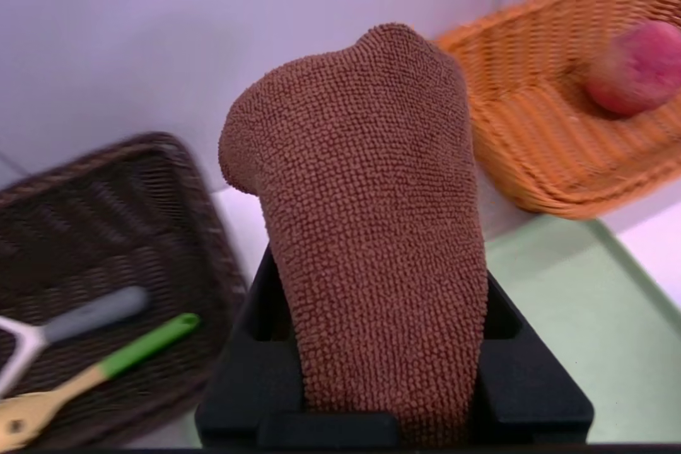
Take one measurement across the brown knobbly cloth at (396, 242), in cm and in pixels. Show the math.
Actual span ≈ 4.2 cm
Edge pixels: (282, 284), (478, 212)
Span in the image = √((478 − 282)² + (284 − 212)²) = 209 px
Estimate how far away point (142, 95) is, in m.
0.285
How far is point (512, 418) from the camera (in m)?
0.067
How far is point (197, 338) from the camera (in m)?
0.335
